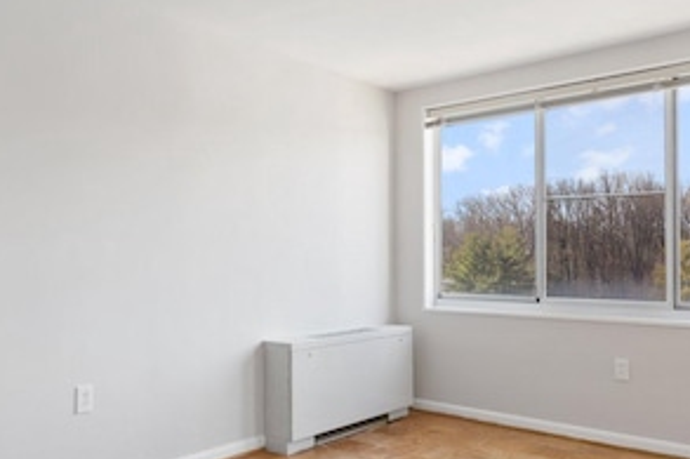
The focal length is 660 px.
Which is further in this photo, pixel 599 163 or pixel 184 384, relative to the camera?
pixel 599 163

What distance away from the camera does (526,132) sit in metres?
4.30

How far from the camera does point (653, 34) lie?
368 cm

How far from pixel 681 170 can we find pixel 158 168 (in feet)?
9.10

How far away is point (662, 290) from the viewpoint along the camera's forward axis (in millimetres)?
3767

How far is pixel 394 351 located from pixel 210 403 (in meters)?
1.37

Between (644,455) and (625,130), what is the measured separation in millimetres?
1798

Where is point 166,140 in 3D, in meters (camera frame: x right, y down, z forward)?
(-0.88, -0.43, 3.13)

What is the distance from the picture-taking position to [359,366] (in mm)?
3899

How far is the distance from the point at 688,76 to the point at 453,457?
237cm

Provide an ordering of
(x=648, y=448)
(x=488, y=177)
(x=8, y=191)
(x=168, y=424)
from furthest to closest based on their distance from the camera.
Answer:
(x=488, y=177) > (x=648, y=448) > (x=168, y=424) > (x=8, y=191)

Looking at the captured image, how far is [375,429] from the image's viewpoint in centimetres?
401

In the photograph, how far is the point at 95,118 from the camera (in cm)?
283

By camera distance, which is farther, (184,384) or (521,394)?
(521,394)

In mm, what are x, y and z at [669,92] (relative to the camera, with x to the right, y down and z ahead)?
(1742, -731, 3762)

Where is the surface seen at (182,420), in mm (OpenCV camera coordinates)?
(-811, 946, 3141)

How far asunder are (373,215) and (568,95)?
1.42 m

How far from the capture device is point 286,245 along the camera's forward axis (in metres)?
3.81

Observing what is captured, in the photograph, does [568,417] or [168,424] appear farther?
[568,417]

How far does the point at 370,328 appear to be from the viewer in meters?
4.35

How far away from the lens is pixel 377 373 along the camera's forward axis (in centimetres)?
406

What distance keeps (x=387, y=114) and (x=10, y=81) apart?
8.92 ft

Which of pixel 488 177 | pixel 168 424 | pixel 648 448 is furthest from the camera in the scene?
pixel 488 177
